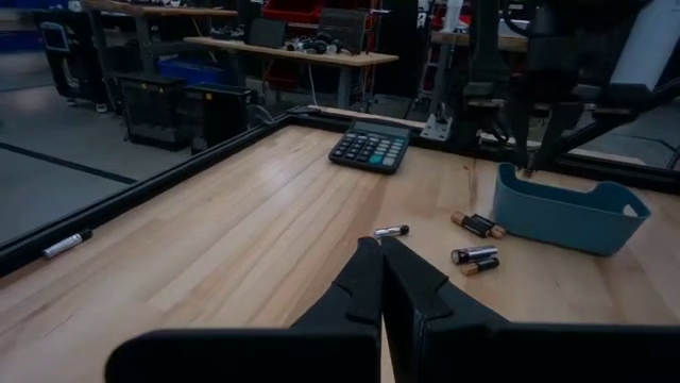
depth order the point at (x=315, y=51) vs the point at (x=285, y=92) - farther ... point at (x=285, y=92)
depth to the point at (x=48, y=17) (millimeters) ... 3245
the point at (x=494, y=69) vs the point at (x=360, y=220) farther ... point at (x=494, y=69)
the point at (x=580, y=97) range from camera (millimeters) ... 374
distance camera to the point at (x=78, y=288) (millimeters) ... 296
